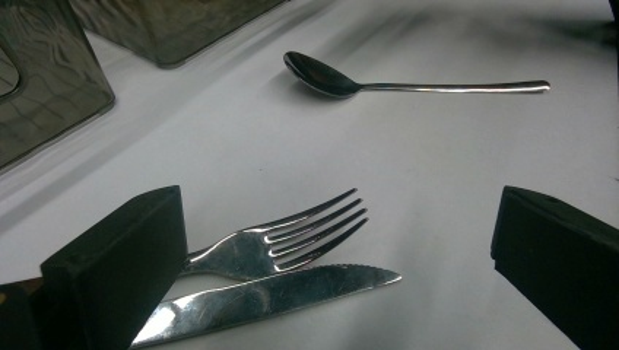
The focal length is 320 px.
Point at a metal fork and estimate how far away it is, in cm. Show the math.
Pixel: (256, 253)
Endpoints: (204, 272), (364, 213)
Span in pixels = √((364 - 204)² + (272 - 213)²) = 171 px
Real span ≈ 7.5 cm
Depth = focal length × real span / span in pixels = 320 × 7.5 / 171 = 14.0 cm
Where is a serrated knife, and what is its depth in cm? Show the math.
Pixel: (208, 311)
Endpoints: (258, 280), (267, 317)
Span in pixels = √((267 - 258)² + (317 - 280)²) = 38 px
Real span ≈ 1.4 cm
Depth = focal length × real span / span in pixels = 320 × 1.4 / 38 = 11.8 cm
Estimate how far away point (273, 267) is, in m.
0.130
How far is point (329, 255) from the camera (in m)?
0.137
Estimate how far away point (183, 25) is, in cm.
19.6
